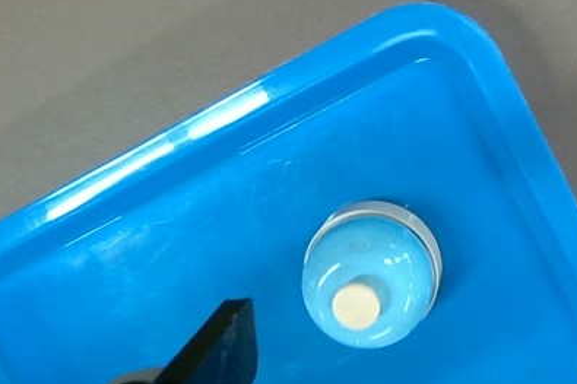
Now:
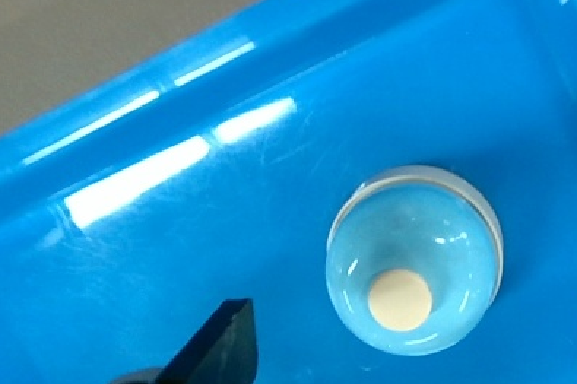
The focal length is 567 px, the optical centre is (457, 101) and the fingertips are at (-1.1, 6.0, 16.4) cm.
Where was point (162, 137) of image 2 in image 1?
[175, 184]
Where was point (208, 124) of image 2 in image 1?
[210, 172]
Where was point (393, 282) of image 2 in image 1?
[350, 294]
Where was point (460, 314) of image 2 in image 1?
[405, 314]
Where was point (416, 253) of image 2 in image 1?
[368, 270]
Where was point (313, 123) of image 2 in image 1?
[290, 169]
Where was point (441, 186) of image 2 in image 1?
[389, 217]
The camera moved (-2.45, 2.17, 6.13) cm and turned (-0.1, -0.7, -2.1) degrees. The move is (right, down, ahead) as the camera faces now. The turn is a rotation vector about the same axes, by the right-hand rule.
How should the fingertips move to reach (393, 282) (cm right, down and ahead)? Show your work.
Same point in image 1: (350, 294)
Lens distortion: small
Corrected for the turn = (350, 294) rotated by (0.1, 0.7, 2.1) degrees = (350, 289)
Disparity in x = 350 − 393 = -43 px
Pixels from centre = 350 − 457 = -107 px
Depth = (focal length × move right − pixels from centre × move ahead) / disparity = (567 × (-2.45) − (-107) × 6.13) / (-43) = (-1389.15 − (-655.91)) / (-43) = -733.24 / (-43) = 17.1 cm
Right of the camera = (x − centre x) × depth / focal length = (393 − 457) × 17.1 / 567 = -1.9 cm
Down from the camera = (y − centre y) × depth / focal length = (282 − 101) × 17.1 / 567 = 5.5 cm
From the fingertips = (right, down, depth) − fingertips = (-1.9, 5.5, 17.1) − (-1.1, 6.0, 16.4) = (-0.8, -0.5, 0.7) cm
Between the fingers? maybe
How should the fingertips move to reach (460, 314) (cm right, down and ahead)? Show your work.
Same point in image 1: (405, 314)
Lens distortion: small
Corrected for the turn = (405, 314) rotated by (0.1, 0.7, 2.1) degrees = (404, 311)
Disparity in x = 404 − 460 = -56 px
Pixels from centre = 404 − 457 = -53 px
Depth = (focal length × move right − pixels from centre × move ahead) / disparity = (567 × (-2.45) − (-53) × 6.13) / (-56) = (-1389.15 − (-324.89)) / (-56) = -1064.26 / (-56) = 19.0 cm
Right of the camera = (x − centre x) × depth / focal length = (460 − 457) × 19.0 / 567 = 0.1 cm
Down from the camera = (y − centre y) × depth / focal length = (314 − 101) × 19.0 / 567 = 7.1 cm
From the fingertips = (right, down, depth) − fingertips = (0.1, 7.1, 19.0) − (-1.1, 6.0, 16.4) = (1.2, 1.1, 2.6) cm
Between the fingers? no
